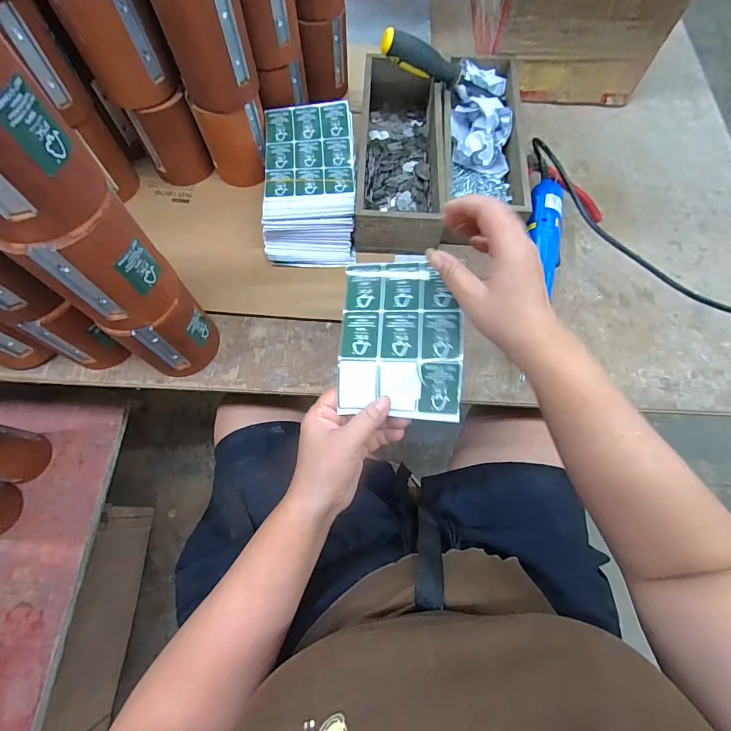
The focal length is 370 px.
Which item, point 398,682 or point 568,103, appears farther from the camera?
point 568,103

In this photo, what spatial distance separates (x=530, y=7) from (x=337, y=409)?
1.860 feet

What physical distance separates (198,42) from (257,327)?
277mm

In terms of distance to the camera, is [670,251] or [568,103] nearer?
[670,251]

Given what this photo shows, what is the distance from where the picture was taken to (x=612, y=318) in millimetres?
439

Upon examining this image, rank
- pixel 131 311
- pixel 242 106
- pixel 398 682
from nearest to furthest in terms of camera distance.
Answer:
pixel 398 682 → pixel 131 311 → pixel 242 106

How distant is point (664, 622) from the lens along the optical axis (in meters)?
0.231

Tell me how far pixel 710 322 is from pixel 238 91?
1.956 feet

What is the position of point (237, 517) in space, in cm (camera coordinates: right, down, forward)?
(-14.4, 17.1, 41.6)

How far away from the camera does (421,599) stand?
0.974 feet

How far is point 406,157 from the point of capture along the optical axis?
49.5 centimetres

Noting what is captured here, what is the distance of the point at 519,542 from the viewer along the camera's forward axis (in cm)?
41.0

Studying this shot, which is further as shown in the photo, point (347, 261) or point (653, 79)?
point (653, 79)

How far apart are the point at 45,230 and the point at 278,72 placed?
0.351 metres

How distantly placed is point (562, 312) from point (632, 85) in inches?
15.42

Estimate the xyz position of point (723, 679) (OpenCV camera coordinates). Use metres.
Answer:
(0.186, 0.163, 0.193)

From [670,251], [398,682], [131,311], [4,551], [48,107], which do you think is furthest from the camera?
[4,551]

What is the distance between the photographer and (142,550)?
90.8 centimetres

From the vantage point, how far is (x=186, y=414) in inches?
44.21

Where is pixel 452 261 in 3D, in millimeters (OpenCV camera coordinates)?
(65, -78, 278)

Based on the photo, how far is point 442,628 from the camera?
0.709 feet

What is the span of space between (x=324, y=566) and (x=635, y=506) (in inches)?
10.85

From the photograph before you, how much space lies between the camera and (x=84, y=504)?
1.880 ft
